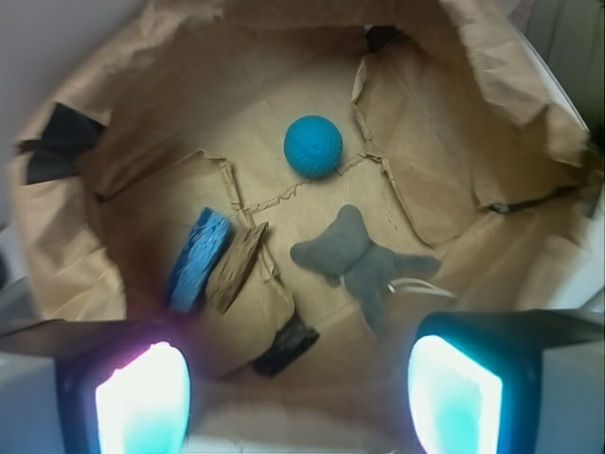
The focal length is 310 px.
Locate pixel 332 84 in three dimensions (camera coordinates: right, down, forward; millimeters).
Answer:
(35, -113, 238)

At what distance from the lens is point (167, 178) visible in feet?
0.76

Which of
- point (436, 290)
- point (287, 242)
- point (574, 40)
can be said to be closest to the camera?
point (436, 290)

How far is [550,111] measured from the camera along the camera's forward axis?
0.403 feet

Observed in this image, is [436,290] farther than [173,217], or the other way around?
[173,217]

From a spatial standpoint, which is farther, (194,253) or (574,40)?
(574,40)

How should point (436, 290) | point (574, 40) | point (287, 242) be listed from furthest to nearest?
point (574, 40), point (287, 242), point (436, 290)

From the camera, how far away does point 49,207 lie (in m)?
0.12

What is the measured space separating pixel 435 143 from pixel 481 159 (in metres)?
0.04

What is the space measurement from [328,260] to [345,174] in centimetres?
7.3

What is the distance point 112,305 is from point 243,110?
17.3 centimetres

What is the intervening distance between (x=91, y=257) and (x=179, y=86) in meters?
0.13

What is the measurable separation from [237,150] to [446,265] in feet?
0.57

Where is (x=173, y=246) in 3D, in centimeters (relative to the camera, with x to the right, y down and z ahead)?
(-8.4, 1.1, 22.9)

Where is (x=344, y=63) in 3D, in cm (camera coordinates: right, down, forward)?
(4.3, -13.0, 23.8)

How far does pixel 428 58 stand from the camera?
0.704ft

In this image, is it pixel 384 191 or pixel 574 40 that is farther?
pixel 574 40

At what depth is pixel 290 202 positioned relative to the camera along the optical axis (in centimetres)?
23.4

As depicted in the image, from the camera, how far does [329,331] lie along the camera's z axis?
219mm

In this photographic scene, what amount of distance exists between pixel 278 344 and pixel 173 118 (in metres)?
0.18

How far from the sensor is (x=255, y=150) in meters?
0.24

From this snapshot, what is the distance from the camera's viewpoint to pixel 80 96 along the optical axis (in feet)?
0.45

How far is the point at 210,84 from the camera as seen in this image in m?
0.22
